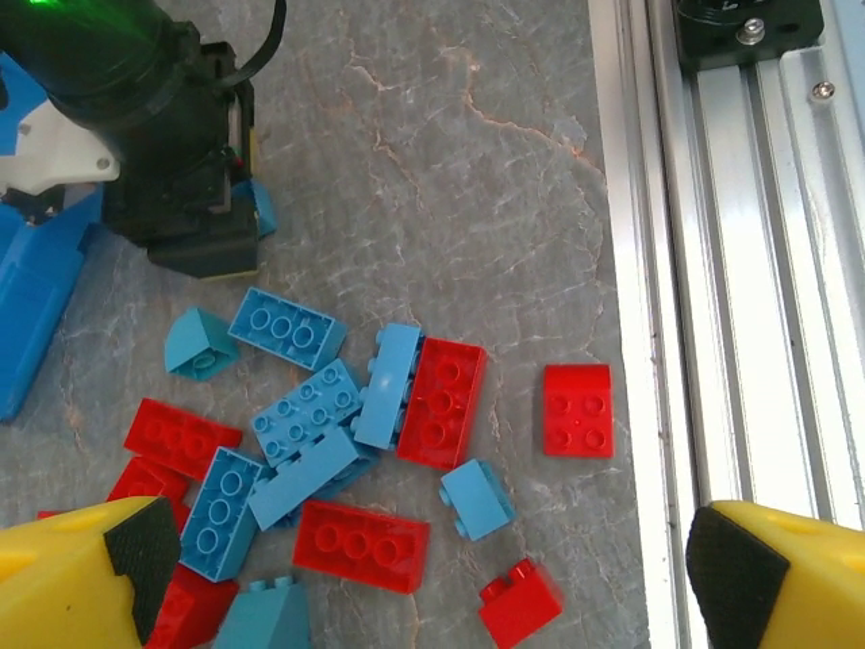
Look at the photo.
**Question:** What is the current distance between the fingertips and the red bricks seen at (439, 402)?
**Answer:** 18.2 cm

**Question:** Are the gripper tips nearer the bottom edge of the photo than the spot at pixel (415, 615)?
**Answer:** no

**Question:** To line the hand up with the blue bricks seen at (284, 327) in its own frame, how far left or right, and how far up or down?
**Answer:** 8.9 cm left, then 6.8 cm down

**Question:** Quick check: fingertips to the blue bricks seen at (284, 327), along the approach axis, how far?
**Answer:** 21.5 cm

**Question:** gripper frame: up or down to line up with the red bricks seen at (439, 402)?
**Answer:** down

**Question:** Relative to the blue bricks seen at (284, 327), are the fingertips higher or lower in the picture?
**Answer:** lower

